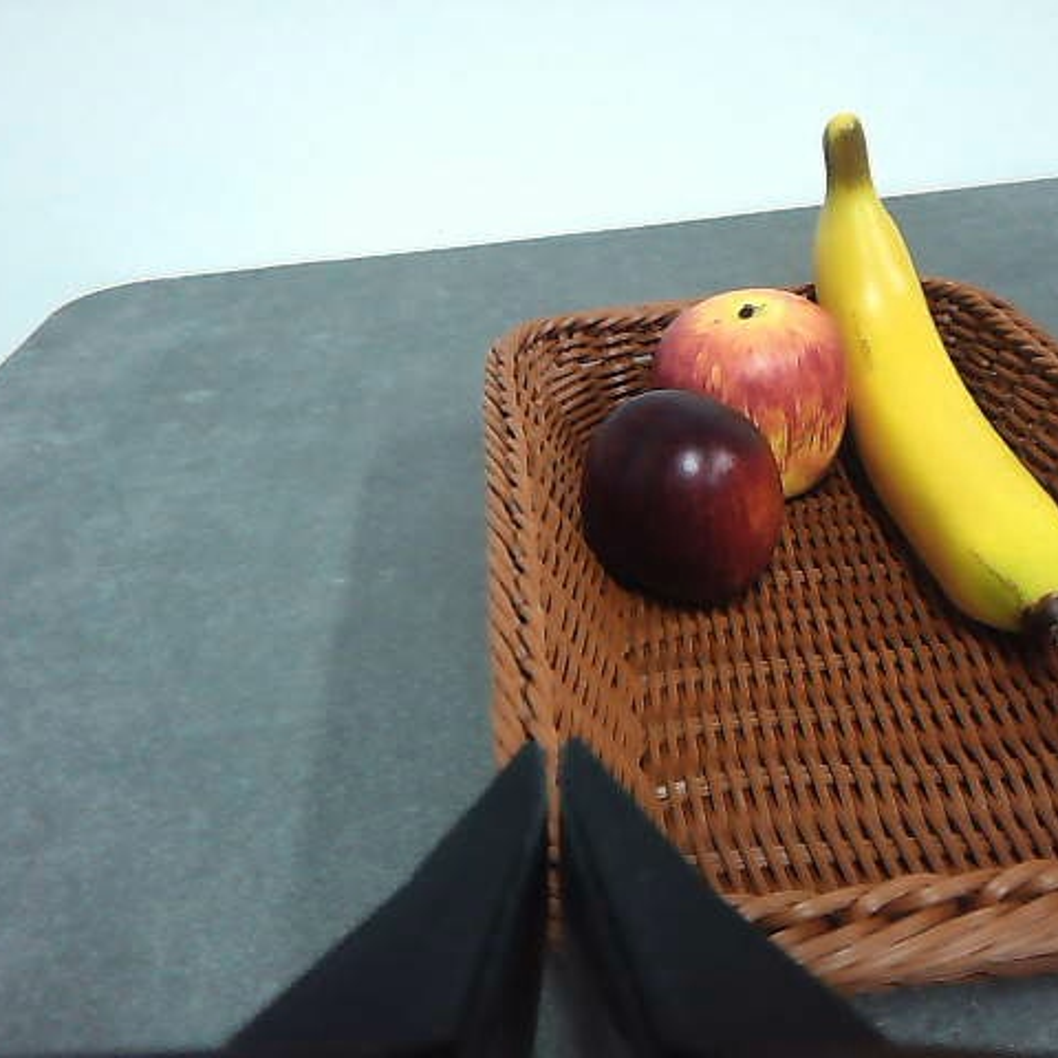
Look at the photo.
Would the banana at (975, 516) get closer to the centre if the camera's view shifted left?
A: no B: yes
A
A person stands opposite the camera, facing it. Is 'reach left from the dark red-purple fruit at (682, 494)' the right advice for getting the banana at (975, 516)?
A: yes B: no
A
